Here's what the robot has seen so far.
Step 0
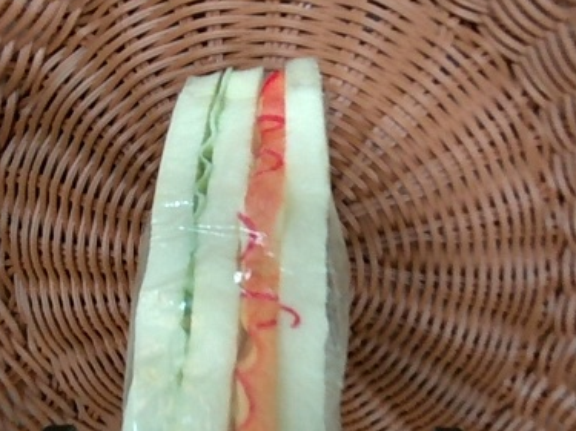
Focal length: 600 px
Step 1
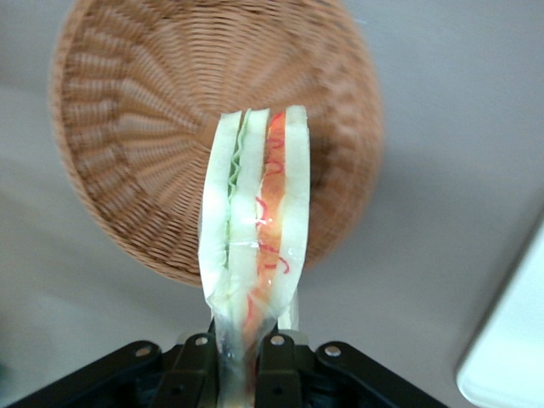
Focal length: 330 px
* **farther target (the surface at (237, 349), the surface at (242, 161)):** The surface at (242, 161).
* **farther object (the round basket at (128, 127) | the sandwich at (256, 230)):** The round basket.
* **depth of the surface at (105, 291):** 43.1 centimeters.
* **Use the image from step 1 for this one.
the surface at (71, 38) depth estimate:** 27.2 centimeters.
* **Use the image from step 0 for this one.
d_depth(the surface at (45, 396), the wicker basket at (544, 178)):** 3.6 centimeters.
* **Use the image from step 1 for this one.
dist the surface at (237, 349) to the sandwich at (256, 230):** 4.5 centimeters.
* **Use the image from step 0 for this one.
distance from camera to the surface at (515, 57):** 20.3 centimeters.
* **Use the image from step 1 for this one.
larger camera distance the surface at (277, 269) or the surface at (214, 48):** The surface at (214, 48).
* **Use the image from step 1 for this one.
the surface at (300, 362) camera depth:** 11.0 centimeters.
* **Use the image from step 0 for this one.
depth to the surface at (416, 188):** 21.6 centimeters.
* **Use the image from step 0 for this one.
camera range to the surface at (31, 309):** 24.7 centimeters.
